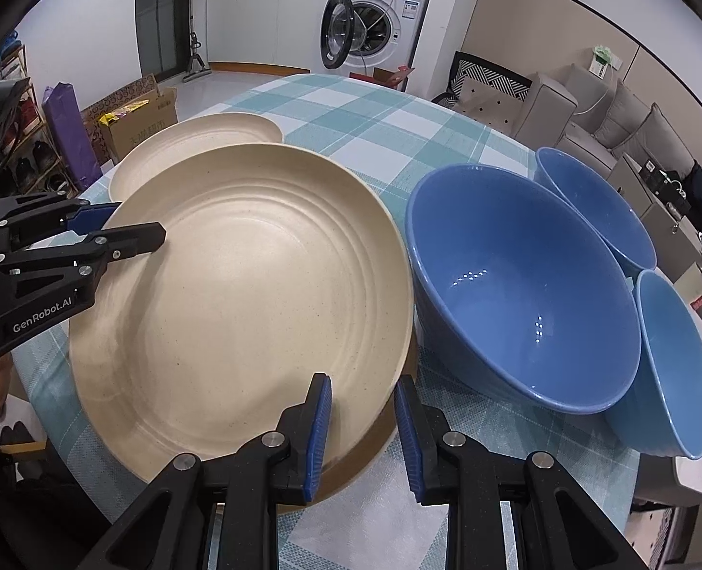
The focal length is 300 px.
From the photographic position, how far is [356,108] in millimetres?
413

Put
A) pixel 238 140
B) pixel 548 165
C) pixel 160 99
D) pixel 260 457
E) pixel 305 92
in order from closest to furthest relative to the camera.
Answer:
pixel 260 457
pixel 548 165
pixel 238 140
pixel 305 92
pixel 160 99

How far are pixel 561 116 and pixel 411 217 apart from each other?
1.375 m

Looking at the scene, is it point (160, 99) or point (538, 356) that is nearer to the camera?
point (538, 356)

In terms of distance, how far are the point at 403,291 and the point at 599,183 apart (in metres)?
0.328

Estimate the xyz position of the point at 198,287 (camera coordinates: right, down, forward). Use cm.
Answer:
(-8.9, 0.0, 15.7)

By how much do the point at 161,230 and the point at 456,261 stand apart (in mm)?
202

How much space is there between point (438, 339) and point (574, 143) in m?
1.437

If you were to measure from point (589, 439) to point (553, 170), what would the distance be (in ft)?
0.923

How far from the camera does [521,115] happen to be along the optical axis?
1.140 metres

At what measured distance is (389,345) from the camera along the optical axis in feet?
0.427

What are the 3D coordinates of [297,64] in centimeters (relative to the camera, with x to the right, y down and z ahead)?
(-39.5, -158.5, 165.4)

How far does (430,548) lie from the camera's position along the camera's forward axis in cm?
11.6

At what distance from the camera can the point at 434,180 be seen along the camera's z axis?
163 millimetres

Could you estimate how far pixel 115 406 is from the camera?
0.118 metres

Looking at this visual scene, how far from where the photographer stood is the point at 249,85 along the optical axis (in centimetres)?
165.2

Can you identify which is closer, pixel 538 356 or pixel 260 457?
pixel 260 457

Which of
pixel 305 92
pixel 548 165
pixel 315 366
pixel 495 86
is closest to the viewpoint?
pixel 315 366

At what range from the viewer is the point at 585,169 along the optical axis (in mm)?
256

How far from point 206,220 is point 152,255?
0.043 metres

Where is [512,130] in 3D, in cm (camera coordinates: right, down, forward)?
(89.3, -89.5, 132.7)

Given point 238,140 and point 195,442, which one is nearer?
point 195,442

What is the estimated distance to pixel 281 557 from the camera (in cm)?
10.8
